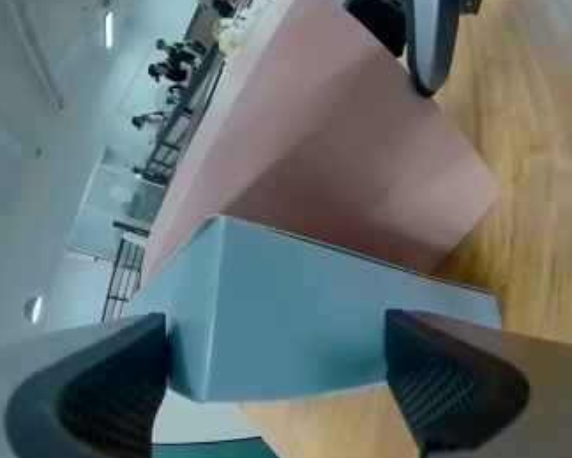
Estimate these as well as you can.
Which of point <468, 340> or point <496, 204> is the shorter distance from the camera? Answer in a sentence.
It looks like point <468, 340> is nearer.
Tell me how far it is between point <248, 4> and point <468, 340>. A rough figure will do. Tell me briefly.
About 122cm.
how far is it point <495, 52> to point <496, 204>
A rough figure will do. Answer in a sentence.
My estimate is 24cm.
What depth does the camera see point <396, 317> at? A rough figure will do. Answer in a sentence.
The depth is 9cm.
From this vantage point, how far off is point <248, 4>? A rough figure will do. Answer in a sentence.
It's 83cm away.
